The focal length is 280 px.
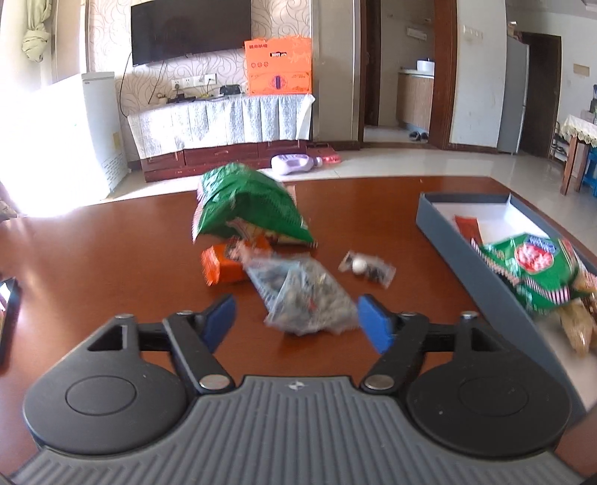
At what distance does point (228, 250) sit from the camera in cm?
26.9

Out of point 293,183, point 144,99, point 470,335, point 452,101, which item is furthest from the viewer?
point 452,101

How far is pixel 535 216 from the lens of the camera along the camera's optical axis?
28.4 centimetres

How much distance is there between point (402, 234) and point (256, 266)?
0.193 meters

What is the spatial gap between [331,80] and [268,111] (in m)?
0.745

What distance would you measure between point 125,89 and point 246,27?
1122mm

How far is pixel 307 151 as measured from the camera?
2058mm

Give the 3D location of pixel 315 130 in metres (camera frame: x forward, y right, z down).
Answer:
(2.259, 0.144, -0.868)

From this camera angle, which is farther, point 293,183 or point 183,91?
point 183,91

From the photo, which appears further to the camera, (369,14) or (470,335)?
(369,14)

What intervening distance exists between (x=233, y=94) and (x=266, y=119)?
0.456m

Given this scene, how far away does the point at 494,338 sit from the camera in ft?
0.230

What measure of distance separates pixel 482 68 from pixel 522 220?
3013 millimetres

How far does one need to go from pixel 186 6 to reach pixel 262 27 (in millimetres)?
650

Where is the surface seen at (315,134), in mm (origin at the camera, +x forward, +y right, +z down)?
(2279, 141, -837)

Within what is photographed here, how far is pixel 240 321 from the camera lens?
22.1 centimetres

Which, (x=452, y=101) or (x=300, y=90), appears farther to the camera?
(x=452, y=101)

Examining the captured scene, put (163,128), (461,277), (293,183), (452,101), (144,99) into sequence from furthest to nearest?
(452,101)
(144,99)
(163,128)
(293,183)
(461,277)

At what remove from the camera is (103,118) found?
1.513 m

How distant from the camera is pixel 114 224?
1.187ft

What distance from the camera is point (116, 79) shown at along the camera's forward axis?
1.698 metres

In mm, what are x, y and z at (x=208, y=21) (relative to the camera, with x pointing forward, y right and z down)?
(1581, -686, -1608)

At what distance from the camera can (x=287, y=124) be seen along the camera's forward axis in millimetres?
1776
